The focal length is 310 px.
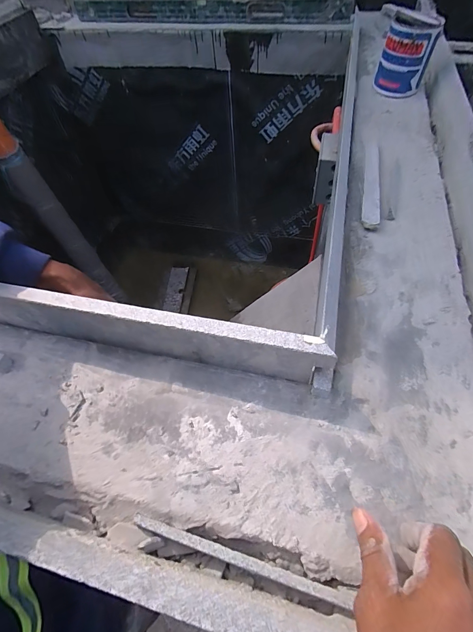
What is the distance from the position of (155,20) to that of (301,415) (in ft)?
4.950

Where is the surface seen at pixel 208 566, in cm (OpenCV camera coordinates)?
(-2.6, 23.4, 29.4)

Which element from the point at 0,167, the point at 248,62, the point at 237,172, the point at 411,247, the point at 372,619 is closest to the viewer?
the point at 372,619

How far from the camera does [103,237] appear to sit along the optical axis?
1.783 meters

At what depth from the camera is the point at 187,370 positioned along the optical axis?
1.230ft

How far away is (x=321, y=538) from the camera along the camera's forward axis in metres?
0.279

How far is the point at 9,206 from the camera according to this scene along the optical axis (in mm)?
1115

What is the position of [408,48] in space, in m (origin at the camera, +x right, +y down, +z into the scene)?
(0.362, -0.562, 0.662)

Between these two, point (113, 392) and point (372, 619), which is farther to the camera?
point (113, 392)

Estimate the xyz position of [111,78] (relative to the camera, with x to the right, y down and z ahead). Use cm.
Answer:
(-50.9, -96.7, 128.2)

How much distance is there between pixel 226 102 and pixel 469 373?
132.6cm

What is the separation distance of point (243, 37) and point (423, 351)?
1.258m

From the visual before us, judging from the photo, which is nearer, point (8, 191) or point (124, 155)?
point (8, 191)

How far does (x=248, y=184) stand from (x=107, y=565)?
1535 millimetres

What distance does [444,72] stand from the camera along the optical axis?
72.0 centimetres

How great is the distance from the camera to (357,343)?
0.379 m

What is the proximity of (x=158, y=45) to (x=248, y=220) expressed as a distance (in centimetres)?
80.6

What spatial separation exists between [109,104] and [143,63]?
260 millimetres

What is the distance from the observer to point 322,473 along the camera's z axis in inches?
12.05

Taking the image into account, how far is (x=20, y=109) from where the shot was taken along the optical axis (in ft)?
3.719

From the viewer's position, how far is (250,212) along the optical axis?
165.5cm

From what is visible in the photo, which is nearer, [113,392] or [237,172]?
[113,392]

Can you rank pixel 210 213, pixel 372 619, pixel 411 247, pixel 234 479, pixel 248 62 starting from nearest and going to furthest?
pixel 372 619 → pixel 234 479 → pixel 411 247 → pixel 248 62 → pixel 210 213
